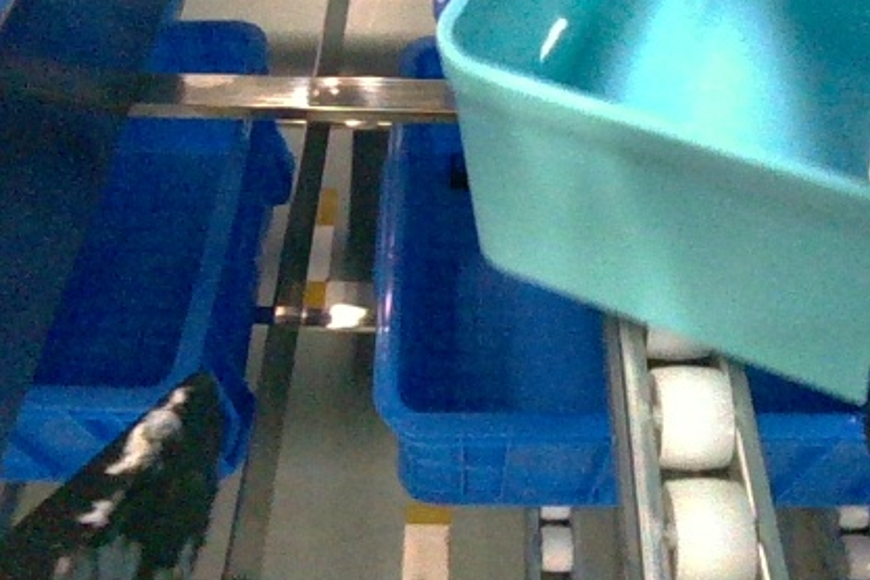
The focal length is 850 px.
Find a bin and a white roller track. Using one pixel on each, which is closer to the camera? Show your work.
Bin: pixel (795, 105), depth ≈ 35.2 cm
White roller track: pixel (691, 441), depth ≈ 24.6 cm
Depths: 24.6 < 35.2
Answer: white roller track
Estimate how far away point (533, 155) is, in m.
0.20
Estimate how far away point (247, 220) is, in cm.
60.7
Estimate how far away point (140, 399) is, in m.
0.49
